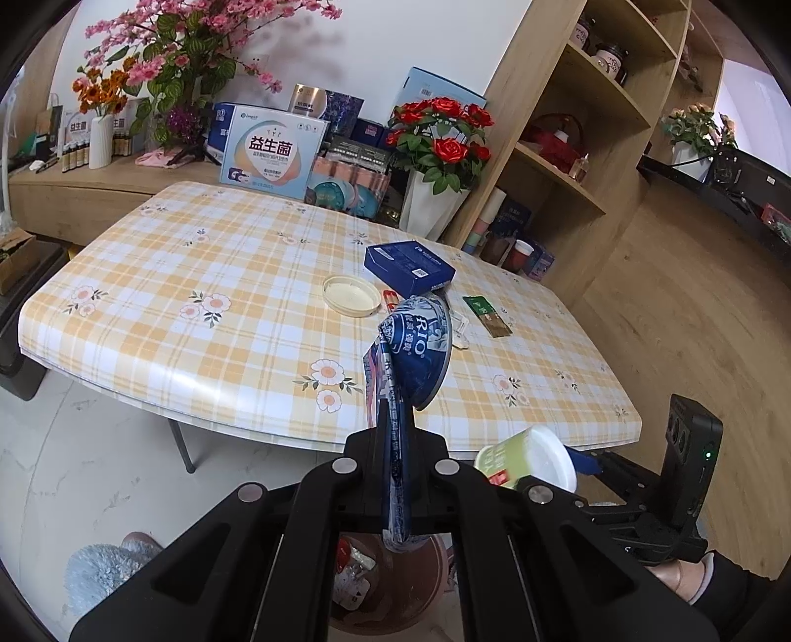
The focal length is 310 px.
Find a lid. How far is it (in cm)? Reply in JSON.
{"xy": [350, 296], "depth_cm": 46.1}
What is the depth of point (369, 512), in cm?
6.2
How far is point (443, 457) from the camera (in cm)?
8.2
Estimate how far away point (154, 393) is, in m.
0.238
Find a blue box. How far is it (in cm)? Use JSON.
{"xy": [408, 266], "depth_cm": 53.2}
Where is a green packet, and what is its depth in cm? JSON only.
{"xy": [486, 316], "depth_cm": 56.8}
